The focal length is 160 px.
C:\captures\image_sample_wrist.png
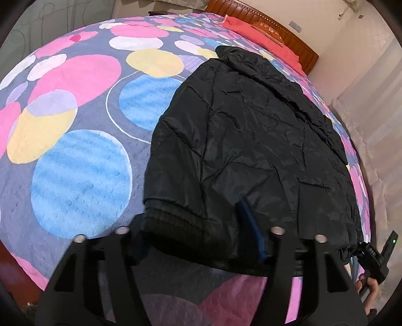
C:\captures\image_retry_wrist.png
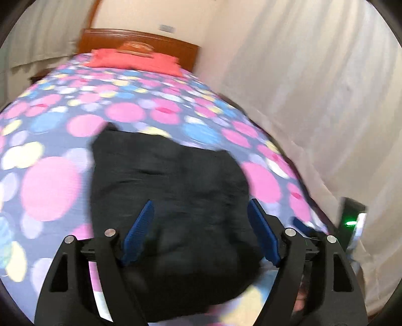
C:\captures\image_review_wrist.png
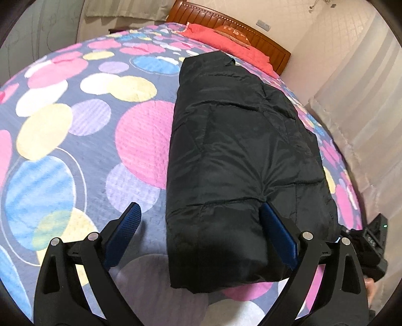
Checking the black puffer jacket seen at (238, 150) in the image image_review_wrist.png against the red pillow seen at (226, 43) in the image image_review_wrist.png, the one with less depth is the black puffer jacket.
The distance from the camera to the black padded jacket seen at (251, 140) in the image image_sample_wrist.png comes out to 6.5 in.
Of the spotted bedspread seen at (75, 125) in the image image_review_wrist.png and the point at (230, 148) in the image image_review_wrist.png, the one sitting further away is the spotted bedspread seen at (75, 125) in the image image_review_wrist.png.
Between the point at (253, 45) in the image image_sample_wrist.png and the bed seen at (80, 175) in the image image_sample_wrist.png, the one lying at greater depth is the point at (253, 45) in the image image_sample_wrist.png.
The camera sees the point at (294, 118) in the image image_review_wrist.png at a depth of 8.0 in.
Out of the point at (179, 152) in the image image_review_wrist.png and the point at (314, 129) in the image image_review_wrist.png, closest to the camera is the point at (179, 152) in the image image_review_wrist.png.
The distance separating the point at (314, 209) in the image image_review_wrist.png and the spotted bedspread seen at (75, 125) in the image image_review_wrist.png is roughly 11.8 in.
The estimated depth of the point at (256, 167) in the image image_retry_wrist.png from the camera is 20.8 in.
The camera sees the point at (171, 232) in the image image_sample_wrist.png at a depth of 3.3 in.
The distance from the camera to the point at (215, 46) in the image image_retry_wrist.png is 47.0 in.
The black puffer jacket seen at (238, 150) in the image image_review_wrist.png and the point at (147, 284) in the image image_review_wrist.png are 5.9 in apart.
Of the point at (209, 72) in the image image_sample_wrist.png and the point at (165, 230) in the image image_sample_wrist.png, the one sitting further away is the point at (209, 72) in the image image_sample_wrist.png.
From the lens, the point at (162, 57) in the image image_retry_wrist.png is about 48.5 in away.
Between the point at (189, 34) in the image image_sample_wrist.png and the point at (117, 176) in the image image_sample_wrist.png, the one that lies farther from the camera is the point at (189, 34) in the image image_sample_wrist.png.
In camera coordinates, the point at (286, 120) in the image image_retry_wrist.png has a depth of 25.6 in.
